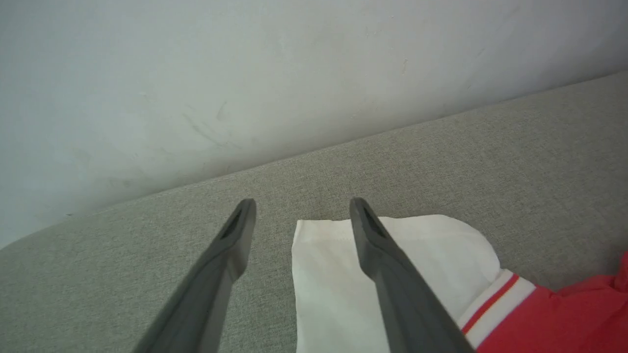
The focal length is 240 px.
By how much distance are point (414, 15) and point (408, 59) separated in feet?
0.16

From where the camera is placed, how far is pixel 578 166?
0.20 m

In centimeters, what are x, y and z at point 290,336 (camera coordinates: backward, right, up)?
(-16.0, -1.4, -11.1)

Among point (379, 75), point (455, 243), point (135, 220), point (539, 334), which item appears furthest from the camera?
point (379, 75)

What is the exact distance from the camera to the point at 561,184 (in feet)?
0.63

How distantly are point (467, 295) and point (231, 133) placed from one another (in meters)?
0.29

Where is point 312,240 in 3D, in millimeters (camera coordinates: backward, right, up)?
(-194, 0, -57)

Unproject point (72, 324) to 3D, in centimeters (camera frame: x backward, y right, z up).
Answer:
(-18.4, -19.4, -12.5)

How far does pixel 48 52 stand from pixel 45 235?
0.614 ft

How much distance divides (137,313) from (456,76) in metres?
0.41

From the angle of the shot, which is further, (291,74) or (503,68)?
(503,68)

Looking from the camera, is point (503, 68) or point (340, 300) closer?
point (340, 300)

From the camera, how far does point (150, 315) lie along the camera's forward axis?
0.591ft

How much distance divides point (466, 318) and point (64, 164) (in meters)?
0.46

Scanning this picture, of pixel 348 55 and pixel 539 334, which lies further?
pixel 348 55

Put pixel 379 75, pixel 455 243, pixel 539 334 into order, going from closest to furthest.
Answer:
pixel 539 334 → pixel 455 243 → pixel 379 75

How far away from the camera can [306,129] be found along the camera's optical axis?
33.6 cm

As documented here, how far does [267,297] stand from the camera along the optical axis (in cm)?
17.6

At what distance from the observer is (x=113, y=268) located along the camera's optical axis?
0.679ft

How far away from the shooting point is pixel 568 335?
0.13 m

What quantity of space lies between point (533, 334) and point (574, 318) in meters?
0.03

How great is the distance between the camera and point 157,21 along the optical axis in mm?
190

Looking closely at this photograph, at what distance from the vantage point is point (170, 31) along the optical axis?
0.652 ft
